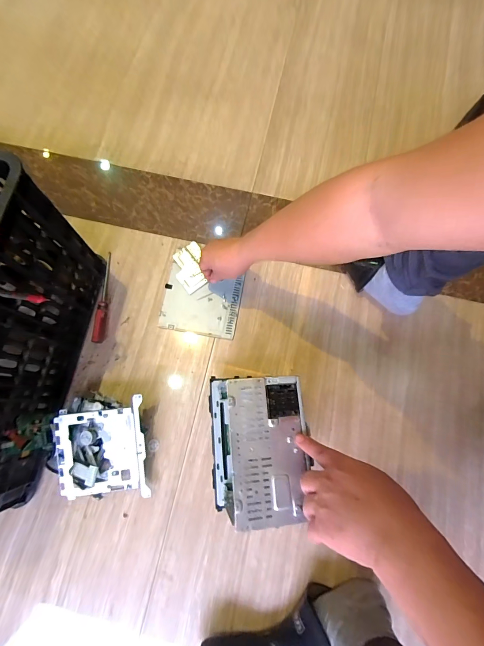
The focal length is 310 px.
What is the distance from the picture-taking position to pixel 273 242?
0.42 metres

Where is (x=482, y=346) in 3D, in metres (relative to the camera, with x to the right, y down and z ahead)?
(0.485, 0.047, 0.630)

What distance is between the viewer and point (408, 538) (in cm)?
24.1

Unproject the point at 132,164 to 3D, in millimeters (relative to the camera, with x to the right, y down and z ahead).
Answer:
(-263, -380, 746)

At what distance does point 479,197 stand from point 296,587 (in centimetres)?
62.1

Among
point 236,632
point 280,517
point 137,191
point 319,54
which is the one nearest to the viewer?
point 280,517

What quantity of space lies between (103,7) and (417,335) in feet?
3.91

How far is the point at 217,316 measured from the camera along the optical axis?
0.64 metres

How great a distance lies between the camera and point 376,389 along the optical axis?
0.60 metres

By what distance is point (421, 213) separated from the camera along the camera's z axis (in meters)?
0.25

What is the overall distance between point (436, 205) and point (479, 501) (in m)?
0.59

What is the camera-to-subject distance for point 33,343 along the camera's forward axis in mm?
492

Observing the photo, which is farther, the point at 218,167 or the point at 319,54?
the point at 319,54

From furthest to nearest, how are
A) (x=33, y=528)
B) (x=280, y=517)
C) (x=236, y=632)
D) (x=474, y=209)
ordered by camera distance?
(x=33, y=528) → (x=236, y=632) → (x=280, y=517) → (x=474, y=209)

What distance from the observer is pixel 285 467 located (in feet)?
1.29

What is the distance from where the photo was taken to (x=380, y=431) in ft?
1.91

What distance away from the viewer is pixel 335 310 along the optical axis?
0.65 meters

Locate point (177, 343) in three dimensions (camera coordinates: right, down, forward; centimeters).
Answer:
(-13.1, 4.2, 63.1)

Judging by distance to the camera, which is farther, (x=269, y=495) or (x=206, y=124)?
(x=206, y=124)

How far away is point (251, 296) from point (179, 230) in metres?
0.22

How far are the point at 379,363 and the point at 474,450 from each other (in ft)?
0.74

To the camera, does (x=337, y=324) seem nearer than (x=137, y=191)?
Yes

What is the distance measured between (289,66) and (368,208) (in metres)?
0.75
